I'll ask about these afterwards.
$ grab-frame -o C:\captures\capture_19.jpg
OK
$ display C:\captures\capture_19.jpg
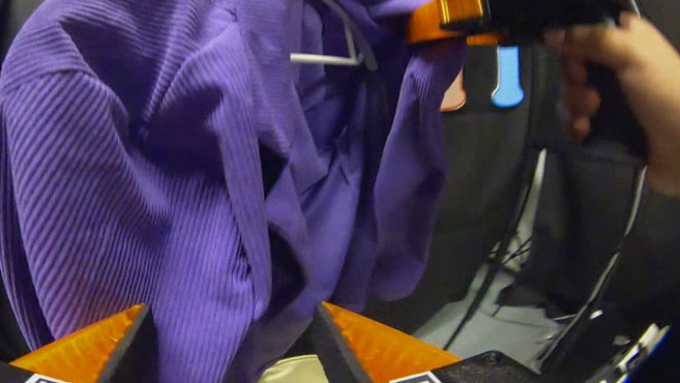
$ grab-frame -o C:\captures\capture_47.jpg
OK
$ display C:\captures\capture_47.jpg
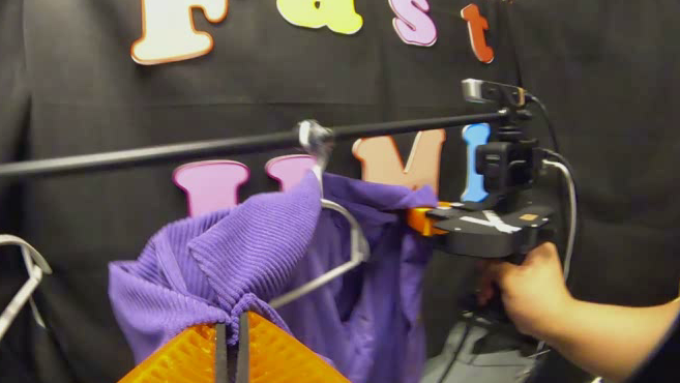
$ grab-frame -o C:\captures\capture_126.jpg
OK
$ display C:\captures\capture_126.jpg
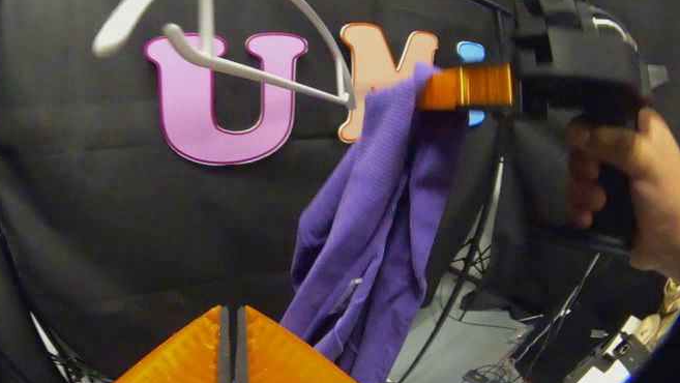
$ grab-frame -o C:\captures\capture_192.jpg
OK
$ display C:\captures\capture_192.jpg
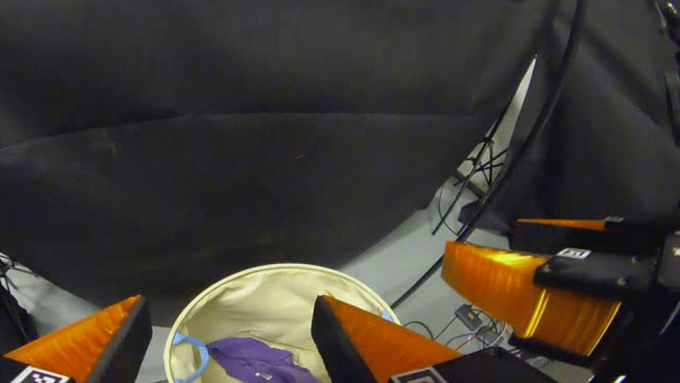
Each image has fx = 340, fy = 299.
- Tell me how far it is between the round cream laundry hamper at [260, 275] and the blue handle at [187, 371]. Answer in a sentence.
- A straight line from the round cream laundry hamper at [260, 275] to the blue handle at [187, 371] would be 205 mm long.
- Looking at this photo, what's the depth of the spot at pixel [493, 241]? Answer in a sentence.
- The z-distance from the camera to the spot at pixel [493, 241] is 1511 mm.
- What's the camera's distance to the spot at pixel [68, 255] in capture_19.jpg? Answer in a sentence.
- Seen from the camera, the spot at pixel [68, 255] in capture_19.jpg lies at a depth of 82 mm.
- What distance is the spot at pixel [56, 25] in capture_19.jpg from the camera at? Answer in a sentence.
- By my estimate, the spot at pixel [56, 25] in capture_19.jpg is 71 mm from the camera.
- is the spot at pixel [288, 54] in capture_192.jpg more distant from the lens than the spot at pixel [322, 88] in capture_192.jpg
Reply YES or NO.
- NO
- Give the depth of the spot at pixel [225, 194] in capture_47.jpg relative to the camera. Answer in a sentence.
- The spot at pixel [225, 194] in capture_47.jpg has a depth from the camera of 639 mm.
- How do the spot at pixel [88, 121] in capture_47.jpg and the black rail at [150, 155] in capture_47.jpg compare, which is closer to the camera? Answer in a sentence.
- Between the spot at pixel [88, 121] in capture_47.jpg and the black rail at [150, 155] in capture_47.jpg, the one closer to the camera is the black rail at [150, 155] in capture_47.jpg.
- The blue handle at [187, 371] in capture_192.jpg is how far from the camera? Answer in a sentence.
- The z-distance from the camera to the blue handle at [187, 371] in capture_192.jpg is 341 mm.
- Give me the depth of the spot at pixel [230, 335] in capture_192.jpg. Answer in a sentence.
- The spot at pixel [230, 335] in capture_192.jpg has a depth from the camera of 570 mm.
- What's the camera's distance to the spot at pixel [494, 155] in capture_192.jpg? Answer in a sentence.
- The picture puts the spot at pixel [494, 155] in capture_192.jpg at a depth of 1348 mm.
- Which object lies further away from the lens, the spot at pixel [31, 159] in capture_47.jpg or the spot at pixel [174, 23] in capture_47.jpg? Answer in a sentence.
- Of the spot at pixel [31, 159] in capture_47.jpg and the spot at pixel [174, 23] in capture_47.jpg, the more distant from the viewpoint is the spot at pixel [174, 23] in capture_47.jpg.
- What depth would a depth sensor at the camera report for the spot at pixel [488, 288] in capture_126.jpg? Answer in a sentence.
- Looking through the camera, the spot at pixel [488, 288] in capture_126.jpg is about 1501 mm away.
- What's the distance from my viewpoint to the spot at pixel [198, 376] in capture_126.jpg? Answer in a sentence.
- From where the picture was taken, the spot at pixel [198, 376] in capture_126.jpg is about 80 mm away.
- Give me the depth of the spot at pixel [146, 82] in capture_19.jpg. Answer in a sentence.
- The estimated depth of the spot at pixel [146, 82] in capture_19.jpg from the camera is 119 mm.
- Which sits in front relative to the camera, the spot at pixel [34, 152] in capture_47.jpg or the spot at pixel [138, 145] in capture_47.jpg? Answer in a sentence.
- Measured from the camera, the closer of the spot at pixel [34, 152] in capture_47.jpg and the spot at pixel [138, 145] in capture_47.jpg is the spot at pixel [34, 152] in capture_47.jpg.
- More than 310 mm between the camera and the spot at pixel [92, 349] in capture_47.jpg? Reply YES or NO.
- YES
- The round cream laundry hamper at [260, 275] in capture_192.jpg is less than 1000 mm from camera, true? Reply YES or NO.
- YES
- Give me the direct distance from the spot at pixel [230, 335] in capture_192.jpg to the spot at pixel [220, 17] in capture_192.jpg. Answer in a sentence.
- The Euclidean distance from the spot at pixel [230, 335] in capture_192.jpg to the spot at pixel [220, 17] in capture_192.jpg measures 630 mm.
